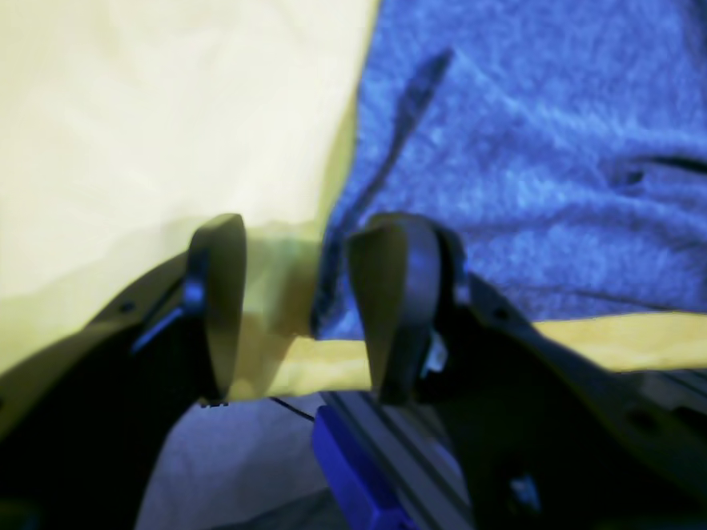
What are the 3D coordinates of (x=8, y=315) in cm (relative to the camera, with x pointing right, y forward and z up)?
(-10.1, 11.9, -1.5)

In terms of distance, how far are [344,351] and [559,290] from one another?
0.10m

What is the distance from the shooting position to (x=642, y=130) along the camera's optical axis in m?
0.20

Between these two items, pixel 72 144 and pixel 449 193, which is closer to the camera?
pixel 72 144

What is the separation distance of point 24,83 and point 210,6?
0.06 metres

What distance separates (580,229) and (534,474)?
142 mm

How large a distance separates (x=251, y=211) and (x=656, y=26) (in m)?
0.19

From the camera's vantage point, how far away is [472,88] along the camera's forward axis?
0.504ft

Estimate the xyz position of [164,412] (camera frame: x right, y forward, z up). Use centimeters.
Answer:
(-3.8, 8.4, -3.0)

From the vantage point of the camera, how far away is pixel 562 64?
0.18 meters

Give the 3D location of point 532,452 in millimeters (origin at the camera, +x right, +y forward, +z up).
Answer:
(29, 72, -30)

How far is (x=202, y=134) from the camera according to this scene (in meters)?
0.13

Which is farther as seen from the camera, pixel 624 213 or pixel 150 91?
pixel 624 213

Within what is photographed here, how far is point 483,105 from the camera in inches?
6.15

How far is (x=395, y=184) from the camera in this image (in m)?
0.15

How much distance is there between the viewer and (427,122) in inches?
5.97

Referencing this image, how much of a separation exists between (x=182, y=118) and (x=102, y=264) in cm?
5.0

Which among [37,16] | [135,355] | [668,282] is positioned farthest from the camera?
[668,282]

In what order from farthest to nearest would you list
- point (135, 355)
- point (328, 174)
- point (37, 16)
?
point (328, 174) → point (37, 16) → point (135, 355)

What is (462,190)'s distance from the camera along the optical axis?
16.4cm

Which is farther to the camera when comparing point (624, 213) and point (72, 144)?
point (624, 213)

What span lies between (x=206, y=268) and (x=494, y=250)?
0.428 feet

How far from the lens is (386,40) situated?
0.481 ft
